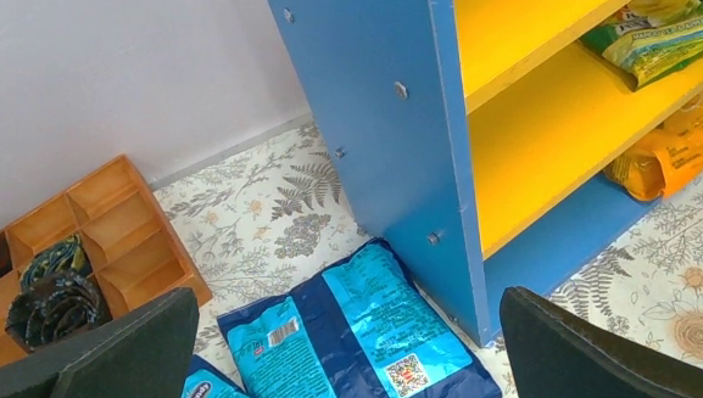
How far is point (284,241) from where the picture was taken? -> 0.592m from the camera.
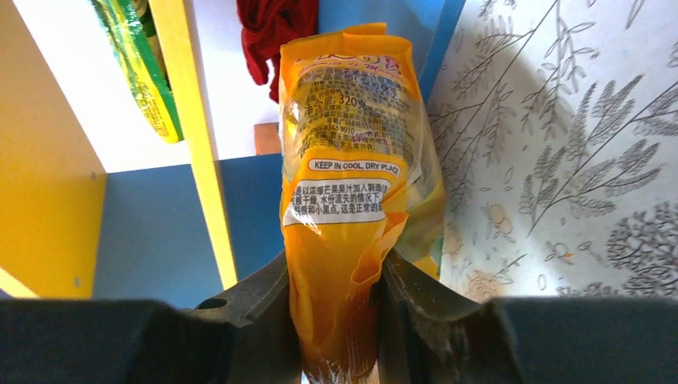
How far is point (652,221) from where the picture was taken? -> 0.108m from the camera.
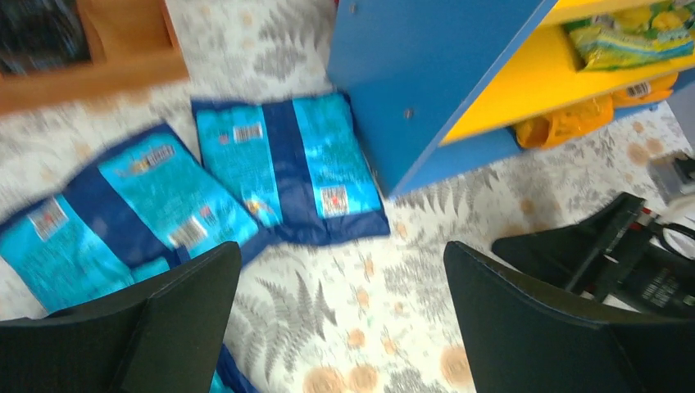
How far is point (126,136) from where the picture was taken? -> 0.400m from the camera.
